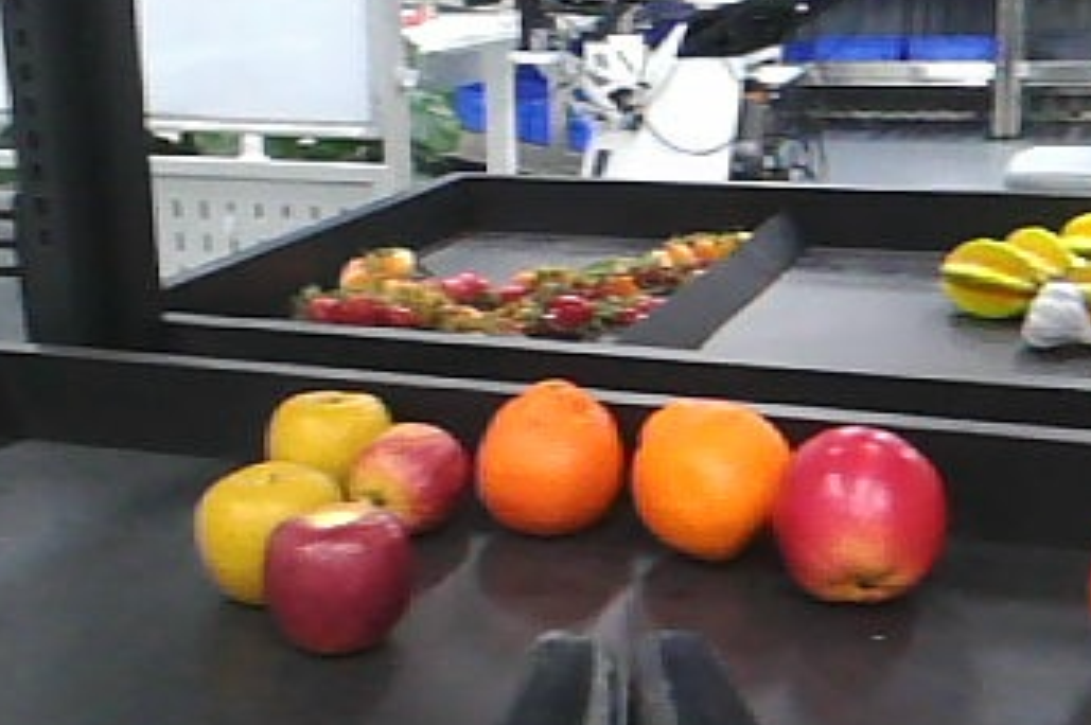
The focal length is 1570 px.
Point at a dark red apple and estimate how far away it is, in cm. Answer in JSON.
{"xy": [341, 561], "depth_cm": 80.3}
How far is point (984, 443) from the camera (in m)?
0.95
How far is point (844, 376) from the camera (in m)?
1.08
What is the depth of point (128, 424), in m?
1.16
